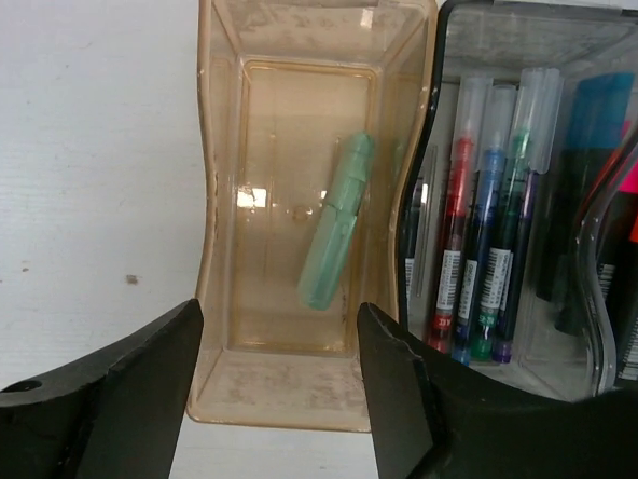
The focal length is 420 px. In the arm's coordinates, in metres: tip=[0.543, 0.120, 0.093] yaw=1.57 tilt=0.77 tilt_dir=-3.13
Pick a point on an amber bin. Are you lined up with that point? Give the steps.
Amber bin: pixel (300, 74)
Spot straight below the gripper: (285, 281)
Offset right in the picture ≈ 0.006 m
Offset up in the picture ≈ 0.101 m
Picture right, in the arm's axes = (cos(yaw), sin(yaw)) = (cos(1.57), sin(1.57)) = (0.001, 1.000)
Picture up, in the arm's axes = (-sin(yaw), cos(yaw)) = (-1.000, 0.001)
Move = offset right × picture right + offset up × picture up = 0.006 × (0.001, 1.000) + 0.101 × (-1.000, 0.001) = (-0.101, 0.006) m
Target = tip + move = (0.543, 0.120) + (-0.101, 0.006) = (0.442, 0.126) m
Length of the move = √((-0.101)² + 0.006²) = 0.101 m
Lined up (within 0.02 m)? 0.101 ≥ 0.02, so no
